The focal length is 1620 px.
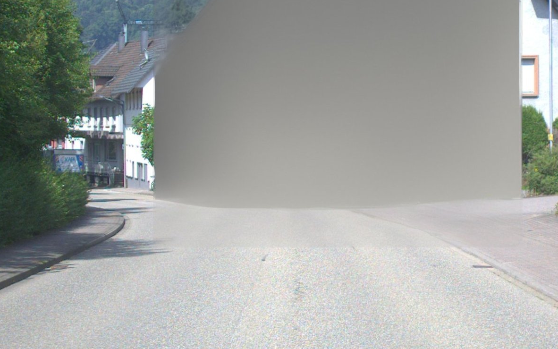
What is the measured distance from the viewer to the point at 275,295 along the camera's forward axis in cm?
1910

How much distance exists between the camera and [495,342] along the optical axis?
14.4 meters

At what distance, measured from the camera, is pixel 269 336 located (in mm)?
14524

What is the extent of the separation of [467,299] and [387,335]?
4189 mm

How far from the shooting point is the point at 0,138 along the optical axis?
4562 cm

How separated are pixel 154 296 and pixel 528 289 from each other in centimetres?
483

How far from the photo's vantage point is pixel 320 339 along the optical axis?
1442 cm

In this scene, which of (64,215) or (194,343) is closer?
(194,343)

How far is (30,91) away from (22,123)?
8.28 ft

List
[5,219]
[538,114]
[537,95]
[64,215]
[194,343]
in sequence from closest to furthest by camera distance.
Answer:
[194,343] < [5,219] < [64,215] < [538,114] < [537,95]

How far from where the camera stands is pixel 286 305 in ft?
58.3

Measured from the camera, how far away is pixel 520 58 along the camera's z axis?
68.8m

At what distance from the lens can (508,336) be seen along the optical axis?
581 inches

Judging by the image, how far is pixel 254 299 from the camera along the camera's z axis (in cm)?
1842

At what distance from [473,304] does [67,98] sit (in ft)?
124

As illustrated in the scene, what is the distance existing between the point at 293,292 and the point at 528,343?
19.2 ft

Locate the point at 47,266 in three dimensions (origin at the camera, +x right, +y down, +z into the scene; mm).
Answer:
(-3577, 1411, 25138)

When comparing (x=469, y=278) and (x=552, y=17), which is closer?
(x=469, y=278)

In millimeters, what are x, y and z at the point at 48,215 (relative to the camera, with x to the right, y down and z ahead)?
(-4703, 825, 33139)

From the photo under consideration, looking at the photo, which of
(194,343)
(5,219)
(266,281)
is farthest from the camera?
(5,219)

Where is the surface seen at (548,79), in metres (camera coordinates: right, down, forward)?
(11.58, -4.06, 69.15)

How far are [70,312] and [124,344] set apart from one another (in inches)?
142

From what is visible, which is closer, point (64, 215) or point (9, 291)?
point (9, 291)
